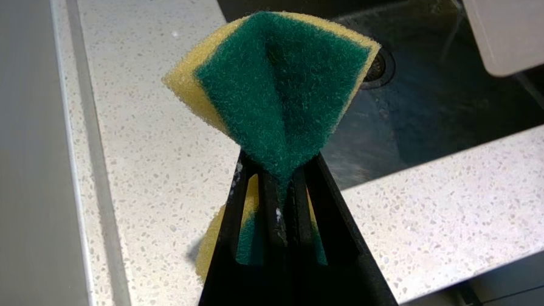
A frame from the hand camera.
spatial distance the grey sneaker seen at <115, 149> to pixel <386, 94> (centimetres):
not found
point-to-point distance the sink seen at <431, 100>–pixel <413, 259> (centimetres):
42.9
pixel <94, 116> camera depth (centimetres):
36.4
